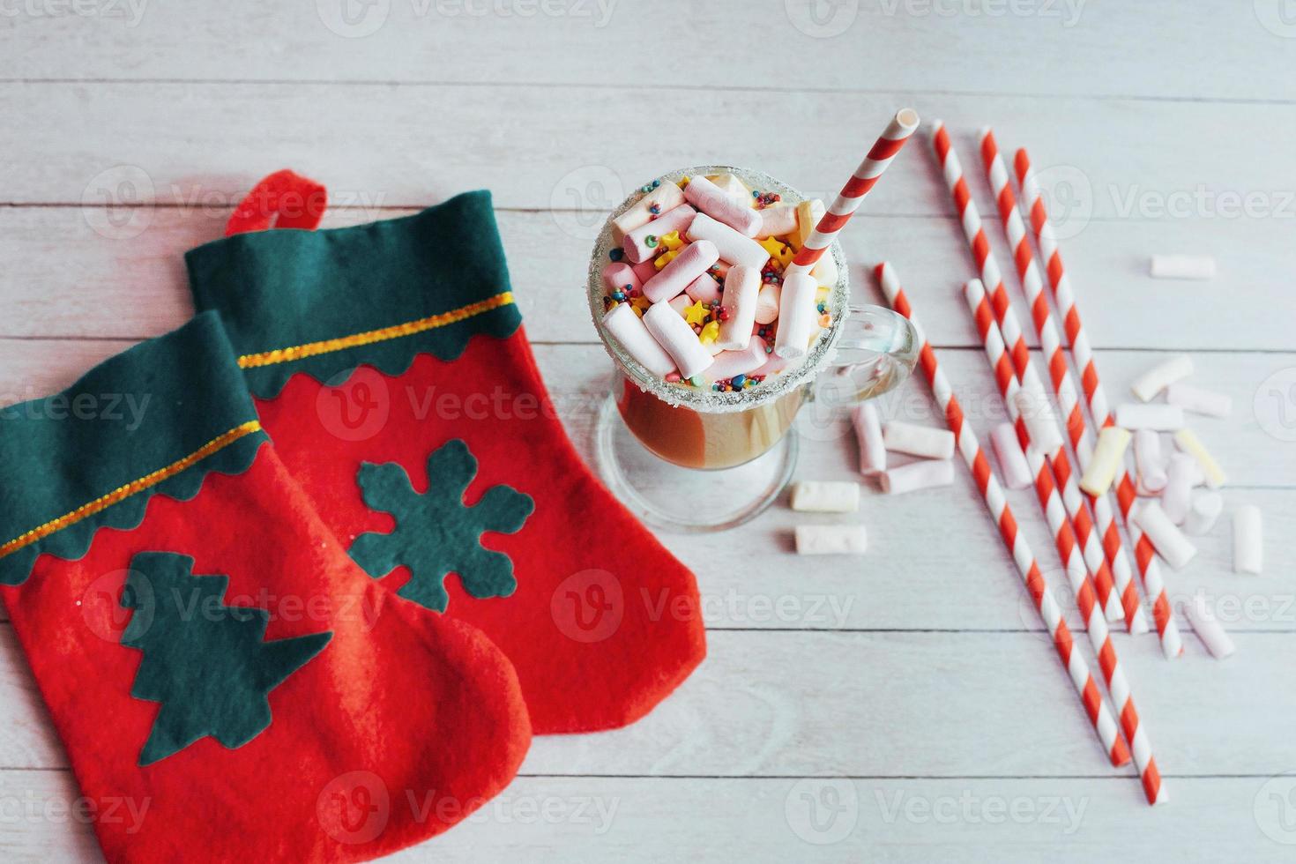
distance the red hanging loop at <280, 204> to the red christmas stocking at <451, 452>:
10.9 centimetres.
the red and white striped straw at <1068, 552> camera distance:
50.6 centimetres.
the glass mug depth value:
44.9 centimetres.
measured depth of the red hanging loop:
52.1 centimetres.
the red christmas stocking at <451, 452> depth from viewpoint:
50.5 centimetres.
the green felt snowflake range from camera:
49.9 centimetres.
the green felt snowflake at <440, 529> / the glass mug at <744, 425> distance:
11.7 centimetres.
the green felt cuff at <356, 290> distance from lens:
50.4 centimetres.
